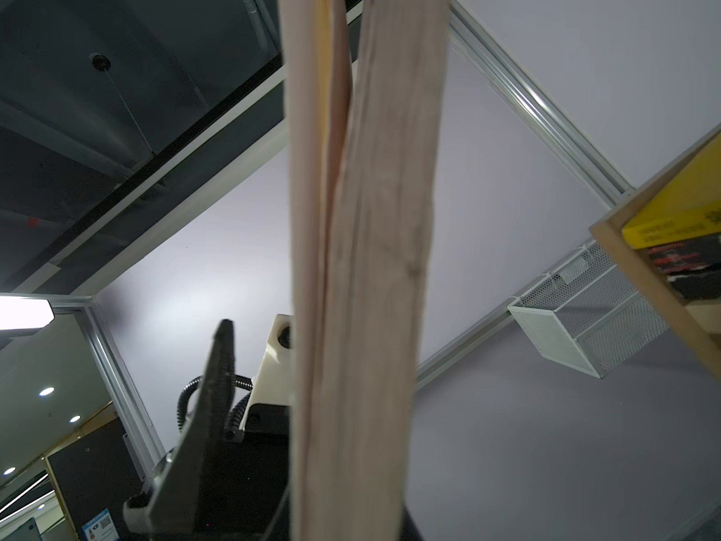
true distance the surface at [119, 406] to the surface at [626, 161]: 1079 mm.
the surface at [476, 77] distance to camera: 670 mm.
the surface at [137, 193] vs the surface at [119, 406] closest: The surface at [119, 406].
